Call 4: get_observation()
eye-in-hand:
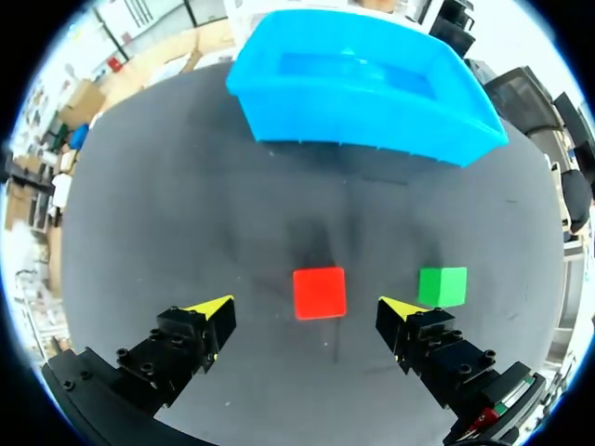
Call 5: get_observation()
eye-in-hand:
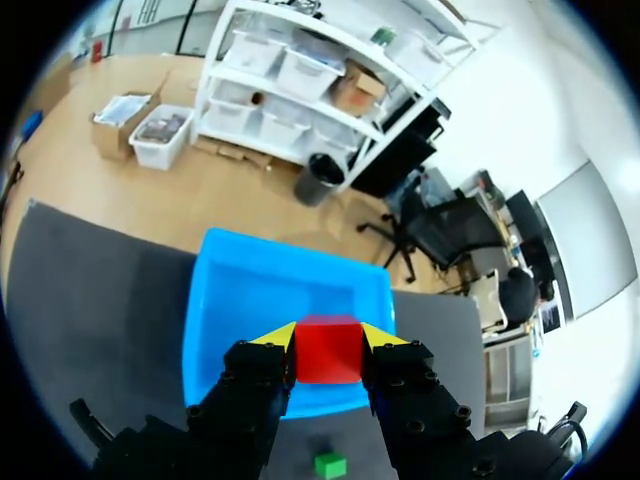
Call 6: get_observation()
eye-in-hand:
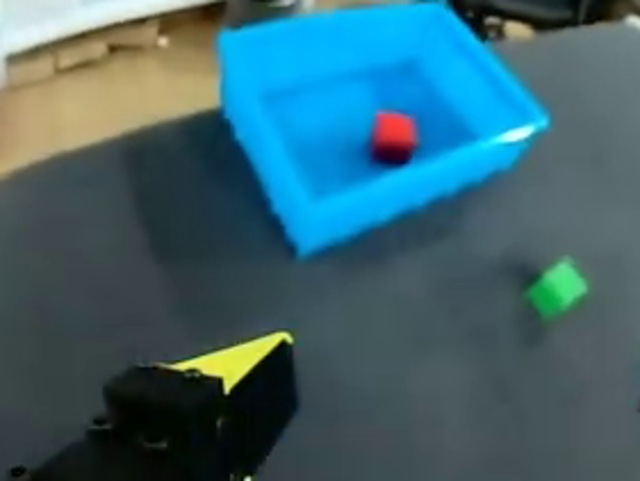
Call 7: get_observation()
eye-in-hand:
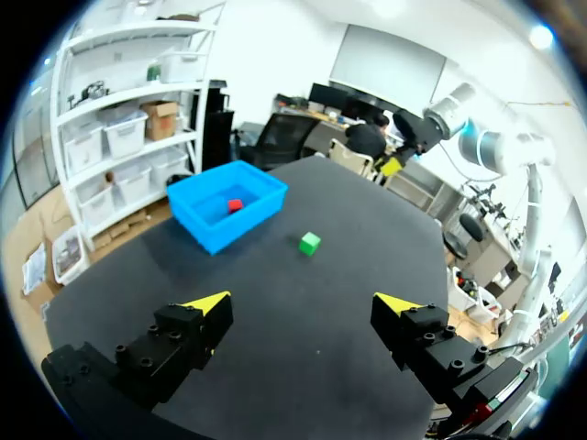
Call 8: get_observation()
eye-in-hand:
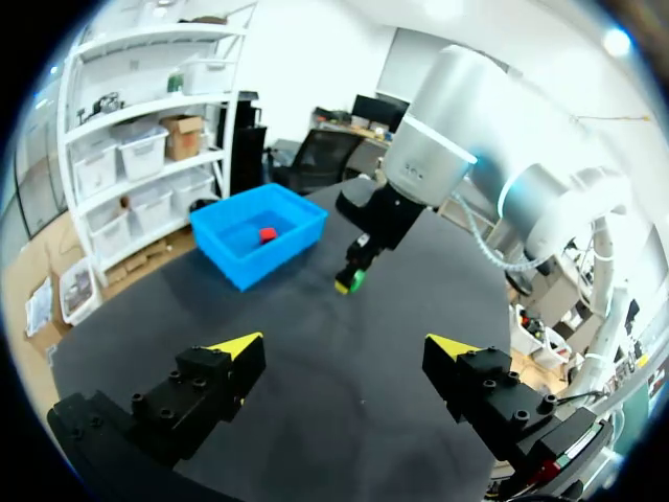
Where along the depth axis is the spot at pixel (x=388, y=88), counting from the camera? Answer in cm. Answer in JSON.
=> {"value_cm": 265.5}
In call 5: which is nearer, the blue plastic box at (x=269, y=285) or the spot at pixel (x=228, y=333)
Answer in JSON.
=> {"value": "spot at pixel (x=228, y=333)"}
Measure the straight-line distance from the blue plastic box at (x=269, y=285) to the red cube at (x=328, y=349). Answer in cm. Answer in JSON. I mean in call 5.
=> {"value_cm": 16.4}
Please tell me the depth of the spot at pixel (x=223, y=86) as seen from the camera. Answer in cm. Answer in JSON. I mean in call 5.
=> {"value_cm": 88.6}
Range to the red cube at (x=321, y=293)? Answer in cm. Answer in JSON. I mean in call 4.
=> {"value_cm": 10.9}
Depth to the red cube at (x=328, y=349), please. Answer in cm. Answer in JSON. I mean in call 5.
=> {"value_cm": 10.8}
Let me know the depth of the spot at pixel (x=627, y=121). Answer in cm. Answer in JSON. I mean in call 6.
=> {"value_cm": 49.9}
